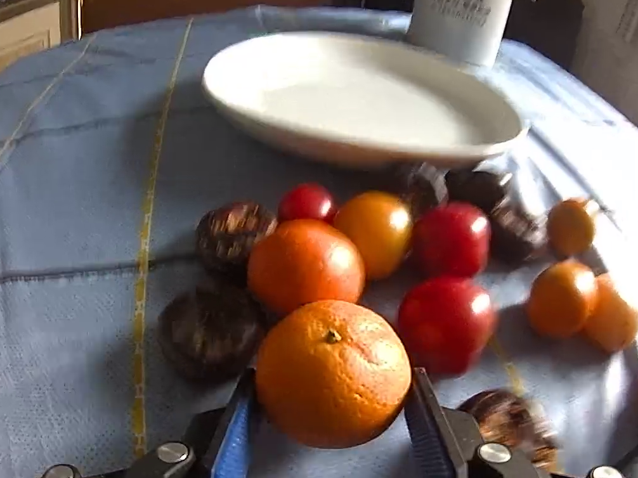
What's the distance from my viewpoint to the red fruits? (in millimeters)
Answer: approximately 138 mm
How about the large orange, does it exceed 70 mm across? True or false?
Answer: false
What's the distance to the tablecloth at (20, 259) from the camera position? (in millimeters)
Answer: approximately 167 mm
camera to the white plate distance pls
(in millimeters)
Answer: approximately 307 mm
